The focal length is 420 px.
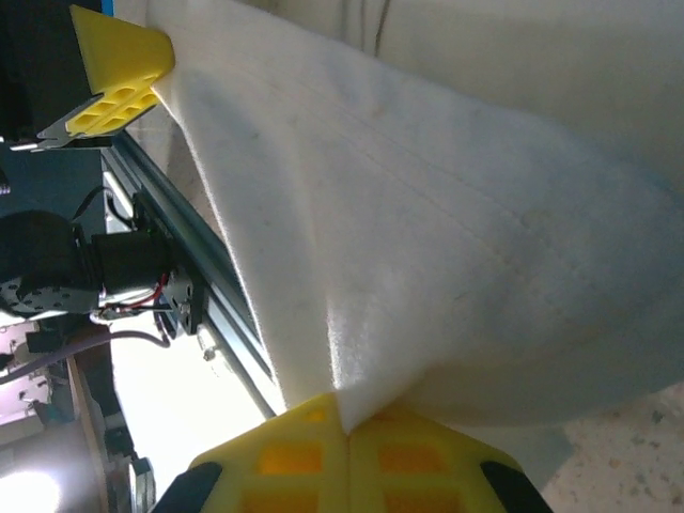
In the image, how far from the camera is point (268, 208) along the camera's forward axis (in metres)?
0.160

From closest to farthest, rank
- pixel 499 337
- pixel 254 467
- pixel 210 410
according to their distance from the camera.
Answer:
pixel 254 467
pixel 499 337
pixel 210 410

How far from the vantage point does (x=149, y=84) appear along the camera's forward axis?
0.195 metres

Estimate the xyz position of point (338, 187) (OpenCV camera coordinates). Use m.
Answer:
(-0.002, -0.025, 0.146)

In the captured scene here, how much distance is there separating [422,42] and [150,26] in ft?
0.443

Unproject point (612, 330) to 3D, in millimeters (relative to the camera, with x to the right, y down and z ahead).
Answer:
(71, 18, 109)

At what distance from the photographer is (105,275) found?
384mm

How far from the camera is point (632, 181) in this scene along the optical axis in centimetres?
10.5

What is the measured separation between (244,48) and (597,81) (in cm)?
12.7

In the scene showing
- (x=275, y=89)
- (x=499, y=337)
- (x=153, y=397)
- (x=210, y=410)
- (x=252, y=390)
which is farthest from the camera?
(x=153, y=397)

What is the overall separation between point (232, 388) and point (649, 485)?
0.305 m

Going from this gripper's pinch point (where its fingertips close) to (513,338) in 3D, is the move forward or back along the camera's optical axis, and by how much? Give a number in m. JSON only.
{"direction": "forward", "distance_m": 0.018}

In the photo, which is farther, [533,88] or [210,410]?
[210,410]

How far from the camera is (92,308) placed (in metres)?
0.386

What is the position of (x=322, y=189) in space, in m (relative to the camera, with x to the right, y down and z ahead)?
(-0.008, -0.025, 0.150)

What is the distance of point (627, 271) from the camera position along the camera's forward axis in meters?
0.103

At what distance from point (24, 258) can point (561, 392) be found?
392 millimetres

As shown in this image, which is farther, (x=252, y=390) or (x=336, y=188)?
(x=252, y=390)

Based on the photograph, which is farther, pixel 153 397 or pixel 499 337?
pixel 153 397

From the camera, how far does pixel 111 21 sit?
17.6cm

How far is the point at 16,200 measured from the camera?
60.6 centimetres

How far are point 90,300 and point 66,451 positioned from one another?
5.816 feet

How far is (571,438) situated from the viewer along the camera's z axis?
0.132m

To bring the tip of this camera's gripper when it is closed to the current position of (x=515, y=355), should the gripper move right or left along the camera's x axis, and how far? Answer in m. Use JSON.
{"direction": "right", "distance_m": 0.045}

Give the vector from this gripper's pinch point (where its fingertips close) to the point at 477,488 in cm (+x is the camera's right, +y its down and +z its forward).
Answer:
(1.7, -0.3, -3.6)

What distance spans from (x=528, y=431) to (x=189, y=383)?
405mm

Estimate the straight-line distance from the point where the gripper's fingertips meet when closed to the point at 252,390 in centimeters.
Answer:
25.2
